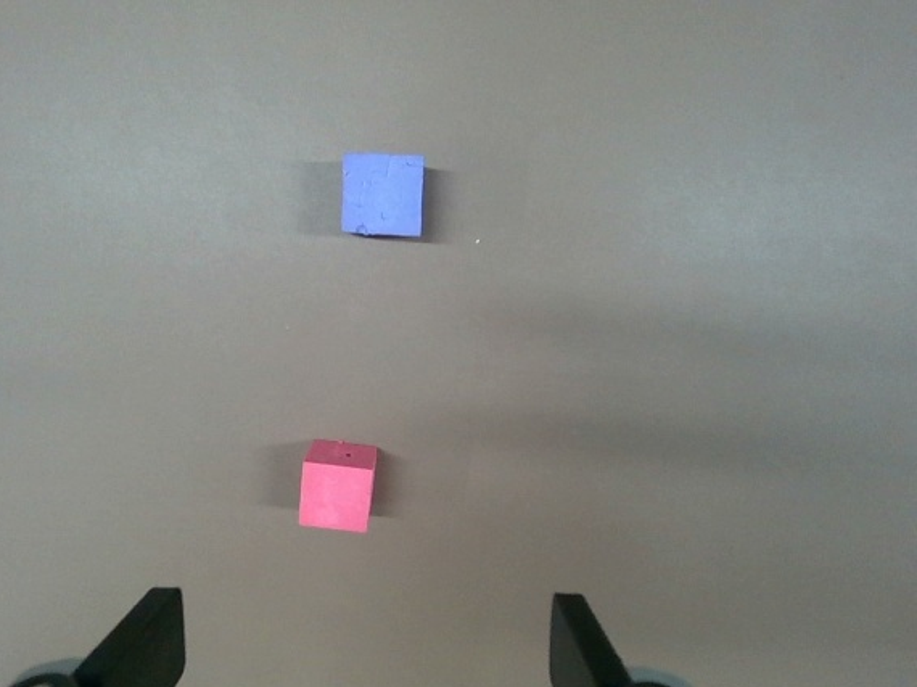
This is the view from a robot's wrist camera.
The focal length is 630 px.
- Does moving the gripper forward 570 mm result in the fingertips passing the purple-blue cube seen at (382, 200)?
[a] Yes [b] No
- [a]
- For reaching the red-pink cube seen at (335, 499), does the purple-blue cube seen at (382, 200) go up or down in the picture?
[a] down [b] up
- [a]
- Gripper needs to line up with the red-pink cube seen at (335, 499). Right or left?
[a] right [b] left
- [b]
